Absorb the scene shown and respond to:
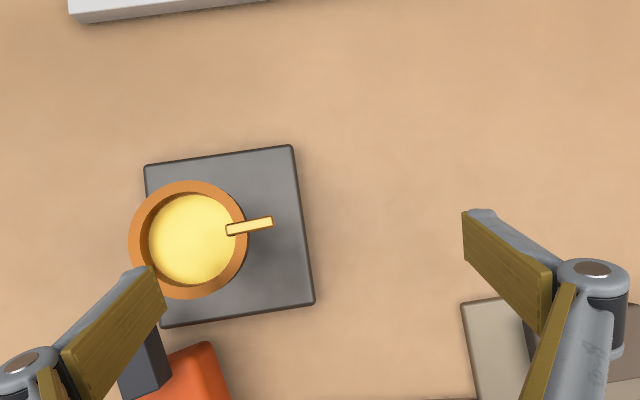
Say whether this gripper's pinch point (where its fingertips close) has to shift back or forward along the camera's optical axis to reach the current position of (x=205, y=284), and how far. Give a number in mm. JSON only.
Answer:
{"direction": "forward", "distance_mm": 45}

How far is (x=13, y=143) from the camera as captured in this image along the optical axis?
342 millimetres

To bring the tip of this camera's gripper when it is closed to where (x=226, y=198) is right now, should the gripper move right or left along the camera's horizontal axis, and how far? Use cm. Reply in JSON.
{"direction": "left", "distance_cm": 5.2}

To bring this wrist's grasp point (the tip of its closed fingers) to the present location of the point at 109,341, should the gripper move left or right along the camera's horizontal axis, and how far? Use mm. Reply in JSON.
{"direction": "left", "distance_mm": 72}

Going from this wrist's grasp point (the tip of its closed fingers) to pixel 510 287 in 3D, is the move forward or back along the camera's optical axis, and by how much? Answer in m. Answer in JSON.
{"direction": "back", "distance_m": 0.042}

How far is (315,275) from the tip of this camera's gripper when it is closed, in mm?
169

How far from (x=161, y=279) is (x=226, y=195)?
64 mm

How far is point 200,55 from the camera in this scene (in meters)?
0.355

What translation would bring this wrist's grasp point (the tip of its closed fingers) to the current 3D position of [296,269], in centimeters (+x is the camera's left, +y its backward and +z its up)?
(1.6, -14.9, -3.3)

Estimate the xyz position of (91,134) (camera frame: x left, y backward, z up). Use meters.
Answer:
(0.219, -0.344, 0.063)

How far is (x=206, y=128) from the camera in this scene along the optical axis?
34.7 centimetres

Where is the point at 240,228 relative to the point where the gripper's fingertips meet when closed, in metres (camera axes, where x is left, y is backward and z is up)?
(0.043, -0.048, 0.012)

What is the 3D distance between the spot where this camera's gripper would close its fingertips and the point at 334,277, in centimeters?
17.1

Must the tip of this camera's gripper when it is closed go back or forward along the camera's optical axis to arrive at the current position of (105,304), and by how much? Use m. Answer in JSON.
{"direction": "back", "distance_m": 0.033}

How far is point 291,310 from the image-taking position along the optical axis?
330mm

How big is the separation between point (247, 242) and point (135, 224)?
69 mm

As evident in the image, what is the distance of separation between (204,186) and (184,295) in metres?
0.066

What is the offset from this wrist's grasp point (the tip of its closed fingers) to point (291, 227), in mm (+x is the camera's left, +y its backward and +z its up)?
(21, -153, 4)

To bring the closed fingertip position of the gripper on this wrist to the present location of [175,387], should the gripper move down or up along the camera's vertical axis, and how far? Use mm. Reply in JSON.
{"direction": "down", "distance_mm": 111}

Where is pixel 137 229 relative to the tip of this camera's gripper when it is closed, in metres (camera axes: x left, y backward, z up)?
(0.106, -0.048, 0.011)
